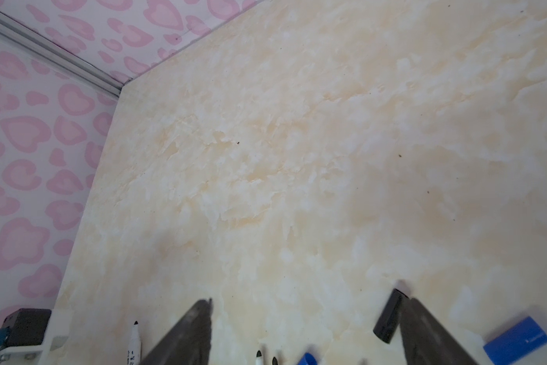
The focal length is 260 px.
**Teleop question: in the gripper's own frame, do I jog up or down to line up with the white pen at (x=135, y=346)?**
down

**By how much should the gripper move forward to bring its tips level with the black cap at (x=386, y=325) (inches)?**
approximately 2.4 in

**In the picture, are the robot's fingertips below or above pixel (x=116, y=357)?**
above

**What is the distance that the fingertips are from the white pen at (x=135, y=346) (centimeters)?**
approximately 36.3 cm

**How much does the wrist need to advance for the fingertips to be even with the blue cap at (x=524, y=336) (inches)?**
approximately 1.3 in

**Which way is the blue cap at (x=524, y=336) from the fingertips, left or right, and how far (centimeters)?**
right by 13.3 cm

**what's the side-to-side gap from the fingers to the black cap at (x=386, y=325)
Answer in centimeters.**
right by 6.2 cm

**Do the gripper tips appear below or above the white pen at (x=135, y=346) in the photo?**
above

